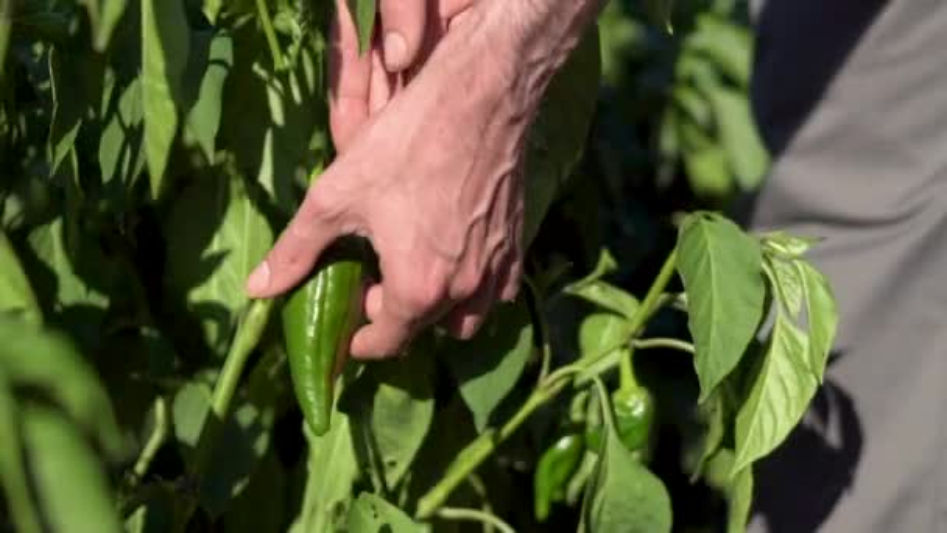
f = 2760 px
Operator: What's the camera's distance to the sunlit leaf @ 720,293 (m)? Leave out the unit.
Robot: 1.23
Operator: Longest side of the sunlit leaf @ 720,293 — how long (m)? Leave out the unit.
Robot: 0.08
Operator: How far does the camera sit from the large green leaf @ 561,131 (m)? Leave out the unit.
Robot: 1.31
